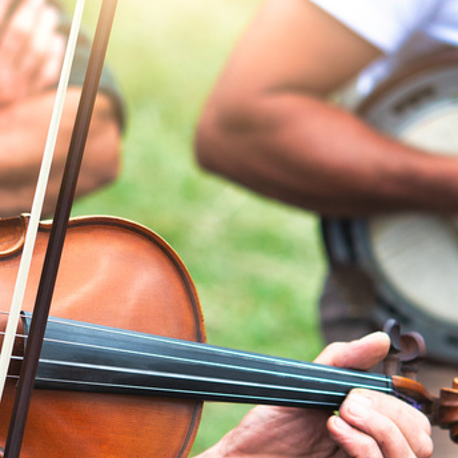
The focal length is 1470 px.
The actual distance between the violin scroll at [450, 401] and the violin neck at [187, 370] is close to 6.7 inches.
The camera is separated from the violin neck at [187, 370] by 32.1 inches.
